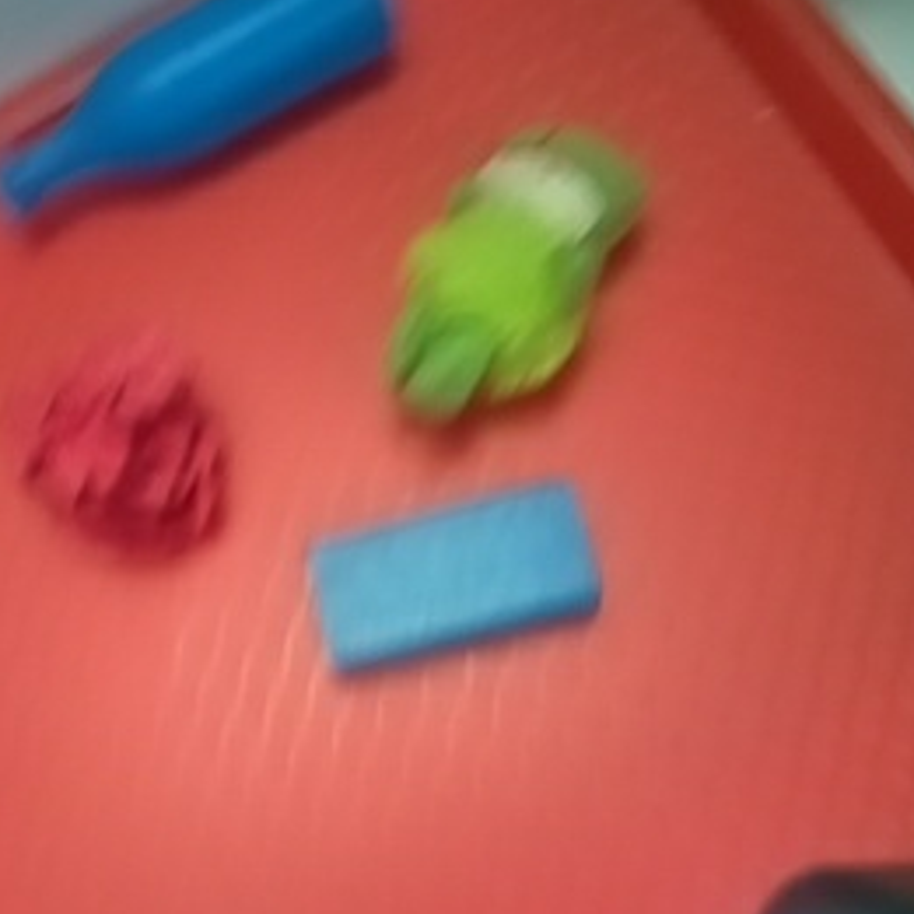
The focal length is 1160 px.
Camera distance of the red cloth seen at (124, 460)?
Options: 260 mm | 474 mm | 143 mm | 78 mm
260 mm
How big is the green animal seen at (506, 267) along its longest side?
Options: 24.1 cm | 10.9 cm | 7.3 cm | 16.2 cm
7.3 cm
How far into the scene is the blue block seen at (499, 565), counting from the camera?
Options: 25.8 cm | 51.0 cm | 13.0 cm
25.8 cm
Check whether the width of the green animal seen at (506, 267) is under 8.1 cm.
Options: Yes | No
Yes
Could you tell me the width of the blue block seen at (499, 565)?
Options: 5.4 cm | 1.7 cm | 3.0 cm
3.0 cm
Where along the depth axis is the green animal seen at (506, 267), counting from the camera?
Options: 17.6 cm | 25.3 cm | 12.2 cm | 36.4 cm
25.3 cm
